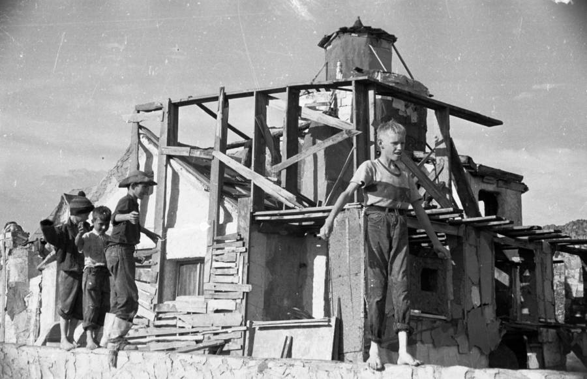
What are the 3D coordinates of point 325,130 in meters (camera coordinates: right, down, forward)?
(0.68, -1.28, 16.03)

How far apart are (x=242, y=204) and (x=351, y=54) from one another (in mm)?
12042

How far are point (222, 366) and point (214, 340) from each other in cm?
773

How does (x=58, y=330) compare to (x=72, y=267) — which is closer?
(x=72, y=267)

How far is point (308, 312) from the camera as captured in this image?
47.2ft

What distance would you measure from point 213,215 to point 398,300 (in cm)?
971

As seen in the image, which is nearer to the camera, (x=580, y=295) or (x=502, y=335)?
(x=502, y=335)

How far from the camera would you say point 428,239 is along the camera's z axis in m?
14.1

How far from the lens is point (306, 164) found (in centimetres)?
1634

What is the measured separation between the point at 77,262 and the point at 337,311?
536 centimetres

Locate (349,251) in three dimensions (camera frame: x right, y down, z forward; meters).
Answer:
(0.94, 1.04, 12.45)

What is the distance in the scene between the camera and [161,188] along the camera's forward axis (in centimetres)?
1586

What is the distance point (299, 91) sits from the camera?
14.7 metres

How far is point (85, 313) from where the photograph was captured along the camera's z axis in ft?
25.4

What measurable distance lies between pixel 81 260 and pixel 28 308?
37.4 ft

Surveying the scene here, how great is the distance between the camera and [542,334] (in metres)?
15.6

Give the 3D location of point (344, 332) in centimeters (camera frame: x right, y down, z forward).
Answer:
(83, 235, 1222)

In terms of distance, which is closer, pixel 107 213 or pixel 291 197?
pixel 107 213

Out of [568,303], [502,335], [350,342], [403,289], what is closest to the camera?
[403,289]

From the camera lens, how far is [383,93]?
1453cm

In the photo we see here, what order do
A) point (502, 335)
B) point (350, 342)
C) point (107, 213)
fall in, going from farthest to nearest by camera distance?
point (502, 335)
point (350, 342)
point (107, 213)

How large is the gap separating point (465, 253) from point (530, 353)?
10.4 ft

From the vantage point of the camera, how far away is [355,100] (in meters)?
13.8
